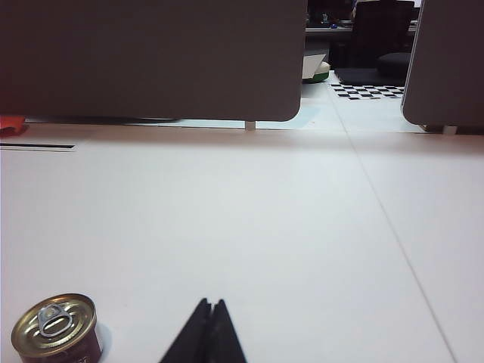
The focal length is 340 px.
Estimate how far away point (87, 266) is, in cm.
35.5
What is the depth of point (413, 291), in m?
0.322
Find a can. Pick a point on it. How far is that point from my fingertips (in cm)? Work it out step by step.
Where the fingertips would meet: pixel (214, 314), depth ≈ 9.6 cm
Can: pixel (56, 332), depth ≈ 23.9 cm
Ahead = object depth - fingertip depth = 23.9 - 9.6 = 14.3 cm
Right of the fingertips ≈ -12.3 cm
Down from the fingertips ≈ 6.8 cm
Straight-line distance = √(ahead² + right² + down²) = √(14.3² + (-12.3)² + 6.8²) = 20.1 cm
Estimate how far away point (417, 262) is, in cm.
35.9
